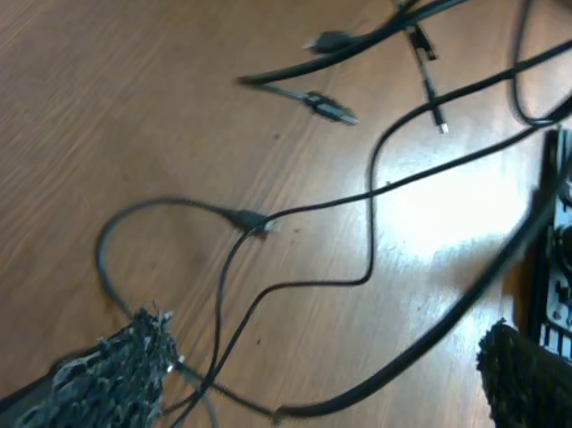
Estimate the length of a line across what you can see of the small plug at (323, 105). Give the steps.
Real span ≈ 6.5 cm
Edges: (305, 96), (356, 122)
Apparent span = sqrt((356 - 305)^2 + (122 - 96)^2) = 57 px
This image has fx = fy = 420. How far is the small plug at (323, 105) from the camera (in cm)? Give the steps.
Distance = focal length * real span / apparent span = 420 * 6.5 / 57 = 47.9 cm
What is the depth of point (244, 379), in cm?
34.8
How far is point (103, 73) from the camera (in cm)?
38.7
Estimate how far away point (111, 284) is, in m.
0.333
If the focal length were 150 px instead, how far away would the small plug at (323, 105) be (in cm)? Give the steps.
Distance = focal length * real span / apparent span = 150 * 6.5 / 57 = 17.1 cm
